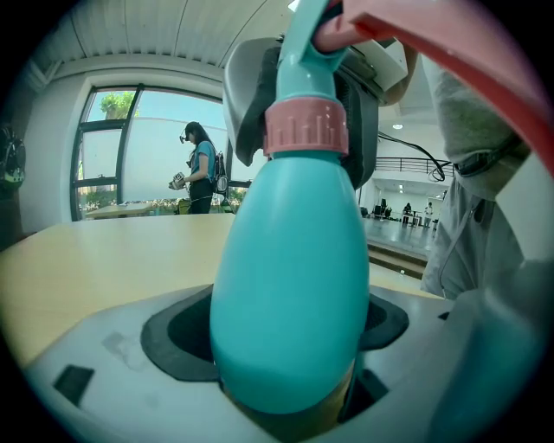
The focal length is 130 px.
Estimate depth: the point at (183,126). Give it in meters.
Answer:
1.538 m.
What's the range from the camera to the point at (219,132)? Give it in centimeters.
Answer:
191.3 cm.
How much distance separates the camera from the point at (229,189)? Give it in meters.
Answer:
2.271 m.
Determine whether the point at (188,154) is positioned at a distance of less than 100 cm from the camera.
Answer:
Nope.
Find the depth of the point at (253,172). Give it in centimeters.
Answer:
250.4 cm.
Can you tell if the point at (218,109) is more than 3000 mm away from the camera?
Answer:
Nope.
